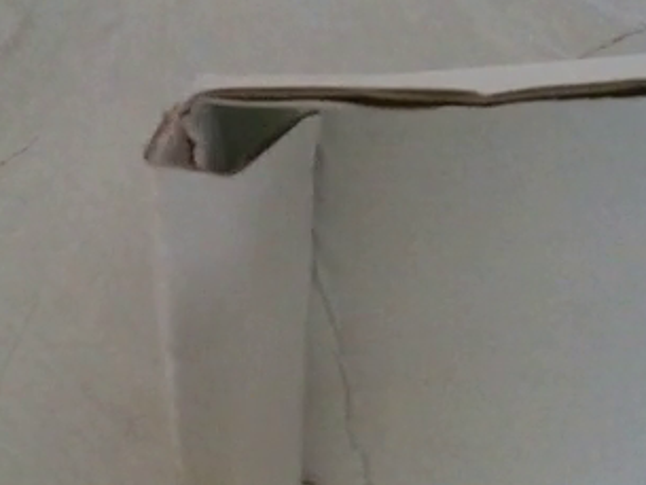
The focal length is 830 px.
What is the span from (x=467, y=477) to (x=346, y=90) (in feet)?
0.200

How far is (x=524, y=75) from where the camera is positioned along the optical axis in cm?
13.1

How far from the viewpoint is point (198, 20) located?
0.124 meters

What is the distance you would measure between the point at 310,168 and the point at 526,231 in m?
0.034

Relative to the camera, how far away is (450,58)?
0.130 metres

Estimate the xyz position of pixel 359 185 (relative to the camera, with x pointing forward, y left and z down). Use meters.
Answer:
(0.126, -0.005, -0.008)

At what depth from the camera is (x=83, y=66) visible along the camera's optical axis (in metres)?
0.121

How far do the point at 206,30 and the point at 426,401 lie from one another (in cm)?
6.4

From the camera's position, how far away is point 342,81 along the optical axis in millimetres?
127

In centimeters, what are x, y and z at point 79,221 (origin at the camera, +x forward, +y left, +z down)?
(12.0, 3.6, -0.3)

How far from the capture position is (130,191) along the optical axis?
12.1cm

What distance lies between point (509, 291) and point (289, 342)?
0.037 meters

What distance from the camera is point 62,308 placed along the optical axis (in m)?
0.119

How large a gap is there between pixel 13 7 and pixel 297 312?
6.1cm

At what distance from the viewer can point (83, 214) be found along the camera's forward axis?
0.393 ft

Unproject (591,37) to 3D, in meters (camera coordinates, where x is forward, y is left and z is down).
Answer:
(0.133, -0.041, -0.031)

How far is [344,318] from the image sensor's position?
0.410ft
